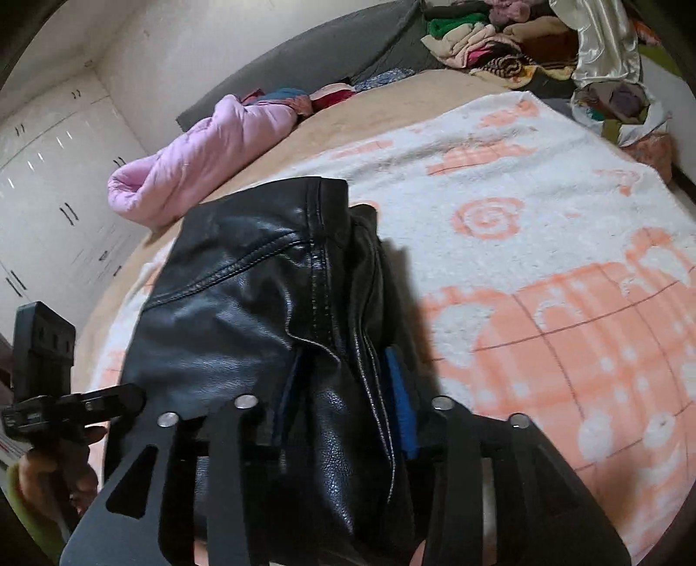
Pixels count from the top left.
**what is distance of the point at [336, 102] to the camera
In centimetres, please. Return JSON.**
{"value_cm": 127.9}

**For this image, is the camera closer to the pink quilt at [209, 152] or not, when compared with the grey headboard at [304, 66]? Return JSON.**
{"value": true}

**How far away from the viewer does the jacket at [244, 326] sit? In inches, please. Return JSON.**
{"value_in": 5.3}

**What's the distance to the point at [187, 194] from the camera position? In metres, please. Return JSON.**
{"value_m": 0.894}

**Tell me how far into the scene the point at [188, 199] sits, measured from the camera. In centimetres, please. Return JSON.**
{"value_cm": 90.5}

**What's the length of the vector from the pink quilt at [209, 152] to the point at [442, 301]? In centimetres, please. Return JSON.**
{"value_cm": 103.0}

